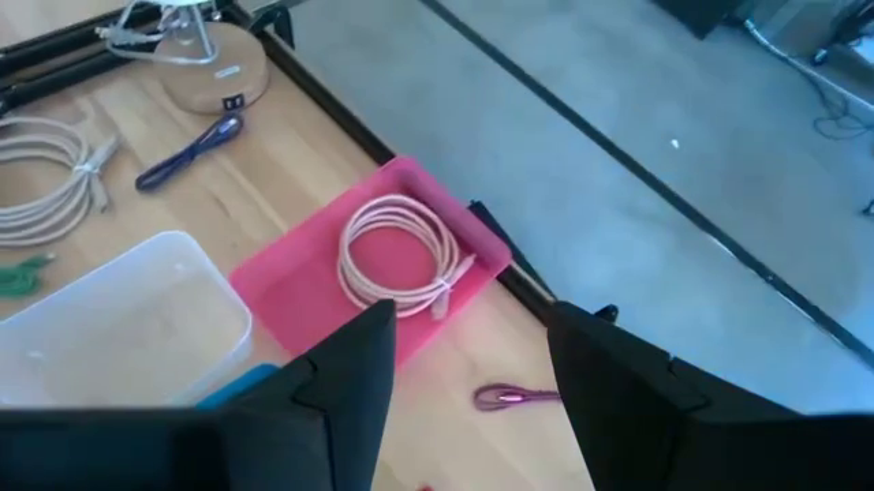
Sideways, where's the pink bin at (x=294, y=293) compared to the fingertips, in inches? Left 6.8 in.
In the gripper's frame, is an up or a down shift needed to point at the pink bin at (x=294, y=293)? Down.
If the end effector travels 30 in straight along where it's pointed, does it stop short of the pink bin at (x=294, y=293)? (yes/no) No.
